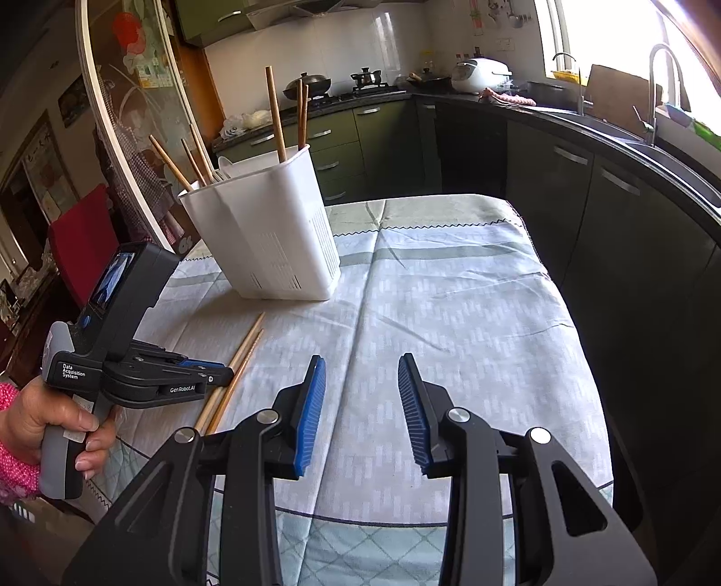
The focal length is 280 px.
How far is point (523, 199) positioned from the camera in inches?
33.33

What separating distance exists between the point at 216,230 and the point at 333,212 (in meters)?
0.241

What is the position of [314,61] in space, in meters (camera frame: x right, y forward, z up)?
(-0.319, 1.476, 1.736)

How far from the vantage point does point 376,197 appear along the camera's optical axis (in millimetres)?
1834

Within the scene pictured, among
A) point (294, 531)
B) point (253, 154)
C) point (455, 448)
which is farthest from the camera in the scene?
point (253, 154)

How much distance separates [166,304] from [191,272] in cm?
7.7

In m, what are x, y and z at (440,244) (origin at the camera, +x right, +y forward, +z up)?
(0.104, 0.338, 0.068)

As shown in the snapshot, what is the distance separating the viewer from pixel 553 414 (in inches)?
6.47

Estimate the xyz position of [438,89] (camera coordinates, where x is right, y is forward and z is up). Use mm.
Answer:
(483, 1280, 1255)

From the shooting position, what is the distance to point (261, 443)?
2.65 inches

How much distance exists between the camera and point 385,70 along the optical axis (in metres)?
1.599

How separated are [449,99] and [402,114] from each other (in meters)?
0.498

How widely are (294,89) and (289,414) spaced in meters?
1.909

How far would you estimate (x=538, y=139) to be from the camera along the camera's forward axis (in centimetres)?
63.1

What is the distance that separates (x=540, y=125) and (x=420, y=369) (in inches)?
33.59

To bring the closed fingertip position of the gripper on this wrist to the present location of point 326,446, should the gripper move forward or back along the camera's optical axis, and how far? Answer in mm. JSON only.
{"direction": "forward", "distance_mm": 63}

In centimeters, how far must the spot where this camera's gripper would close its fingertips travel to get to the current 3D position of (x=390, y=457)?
9.5

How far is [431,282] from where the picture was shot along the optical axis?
29.4 cm

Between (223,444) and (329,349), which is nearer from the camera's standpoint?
(223,444)

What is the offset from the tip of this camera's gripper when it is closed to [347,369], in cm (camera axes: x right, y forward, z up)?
(-1.0, 11.0, -2.7)

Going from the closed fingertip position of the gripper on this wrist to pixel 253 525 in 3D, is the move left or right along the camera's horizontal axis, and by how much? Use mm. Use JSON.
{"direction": "left", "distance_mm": 23}

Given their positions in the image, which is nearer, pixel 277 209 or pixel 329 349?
pixel 277 209

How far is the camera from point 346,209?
0.456 m

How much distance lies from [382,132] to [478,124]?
0.765m

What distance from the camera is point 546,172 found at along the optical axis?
0.666 m

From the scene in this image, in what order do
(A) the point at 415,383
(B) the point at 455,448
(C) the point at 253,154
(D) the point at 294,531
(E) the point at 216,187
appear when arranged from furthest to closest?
1. (C) the point at 253,154
2. (E) the point at 216,187
3. (D) the point at 294,531
4. (A) the point at 415,383
5. (B) the point at 455,448

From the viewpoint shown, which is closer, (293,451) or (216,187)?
(293,451)
